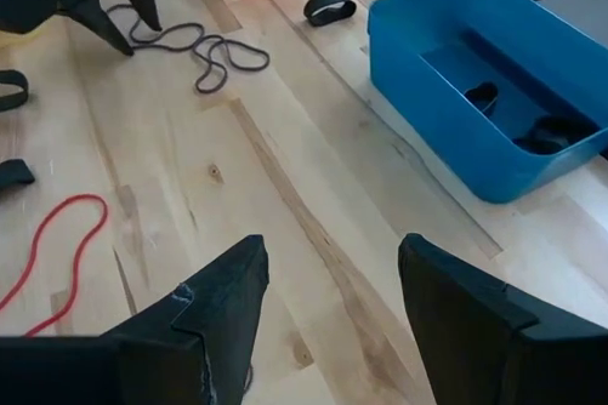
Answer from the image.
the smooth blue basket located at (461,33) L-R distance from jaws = 0.143 m to the right.
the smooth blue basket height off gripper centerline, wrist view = 0.061 m up.
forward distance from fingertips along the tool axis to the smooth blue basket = 0.310 m.
